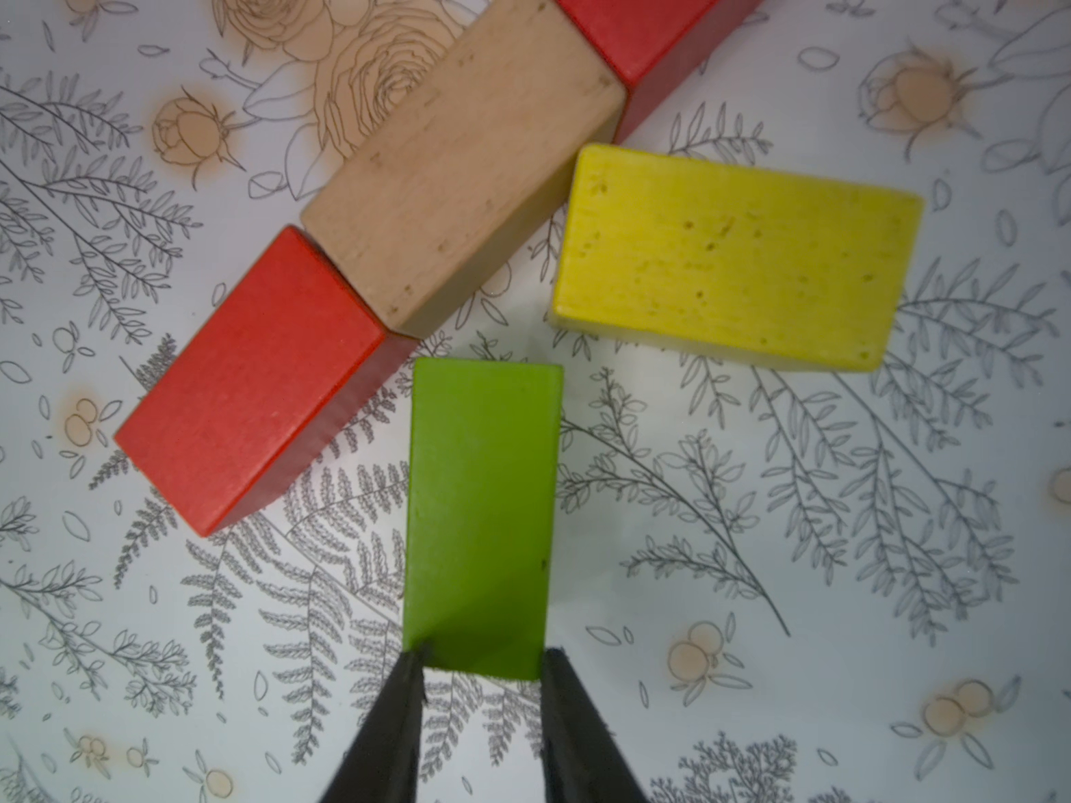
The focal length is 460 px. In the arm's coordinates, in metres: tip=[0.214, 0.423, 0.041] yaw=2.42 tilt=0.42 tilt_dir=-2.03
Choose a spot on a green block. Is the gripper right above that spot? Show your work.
Green block: pixel (484, 512)
Going straight down, the gripper lands at: (477, 675)
Offset right in the picture ≈ 0.001 m
Offset up in the picture ≈ 0.033 m
Picture right, in the arm's axes = (cos(yaw), sin(yaw)) = (cos(2.42), sin(2.42)) = (-0.751, 0.661)
Picture up, in the arm's axes = (-sin(yaw), cos(yaw)) = (-0.661, -0.751)
Move = offset right × picture right + offset up × picture up = 0.001 × (-0.751, 0.661) + 0.033 × (-0.661, -0.751) = (-0.023, -0.024) m
New position = tip + move = (0.214, 0.423) + (-0.023, -0.024) = (0.191, 0.399) m
Distance to move = √((-0.023)² + (-0.024)²) = 0.033 m
Lined up (within 0.02 m)? 0.033 ≥ 0.02, so no
